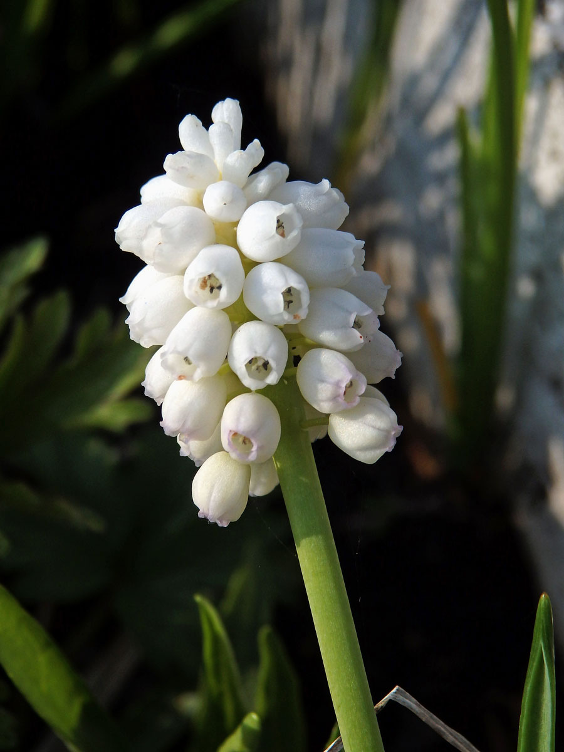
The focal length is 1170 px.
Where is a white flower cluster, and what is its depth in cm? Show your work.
Position in the image: (251, 313)
Opposite edges: (215, 105), (275, 484)
Size in the image = √((275 − 215)² + (484 − 105)²) = 384 px
Actual size ≈ 3.0 cm
Depth = focal length × actual size ÷ size in the image = 1170 × 3.0 ÷ 384 = 9.1 cm
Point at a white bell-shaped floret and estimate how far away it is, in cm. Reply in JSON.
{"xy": [338, 319], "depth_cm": 8.8}
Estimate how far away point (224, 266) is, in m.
0.087
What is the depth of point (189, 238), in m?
0.089
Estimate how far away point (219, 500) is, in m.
0.091
